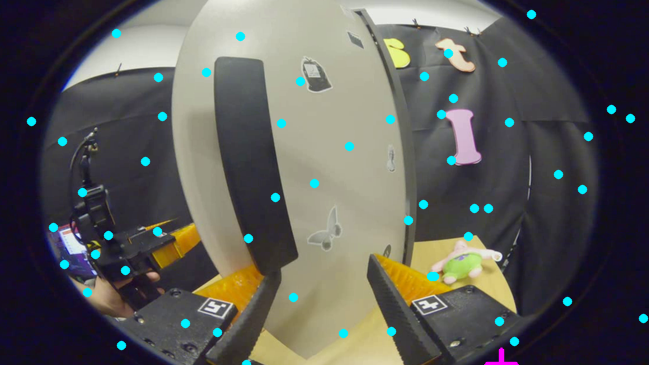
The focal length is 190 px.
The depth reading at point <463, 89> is 688 millimetres.
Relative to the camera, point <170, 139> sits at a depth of 597 millimetres.
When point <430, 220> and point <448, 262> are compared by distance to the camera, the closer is point <448, 262>.
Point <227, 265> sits 106 millimetres from the camera.
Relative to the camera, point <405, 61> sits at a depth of 794 millimetres.
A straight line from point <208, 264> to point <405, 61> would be 1605 millimetres long.
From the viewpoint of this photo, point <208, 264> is 696 millimetres away.
